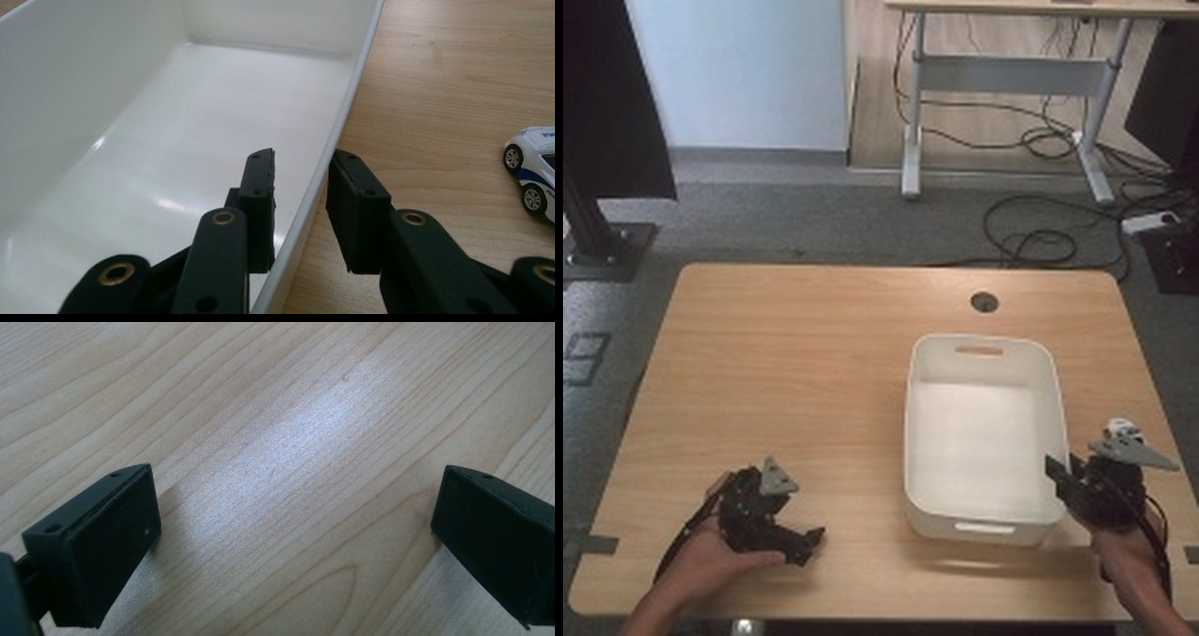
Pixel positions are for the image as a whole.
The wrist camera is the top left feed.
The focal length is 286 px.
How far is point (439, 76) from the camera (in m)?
0.23
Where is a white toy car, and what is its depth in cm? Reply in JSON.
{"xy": [533, 170], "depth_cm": 15.3}
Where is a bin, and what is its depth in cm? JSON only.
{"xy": [98, 98], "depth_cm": 22.0}
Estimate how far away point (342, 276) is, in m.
0.15
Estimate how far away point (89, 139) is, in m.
0.22
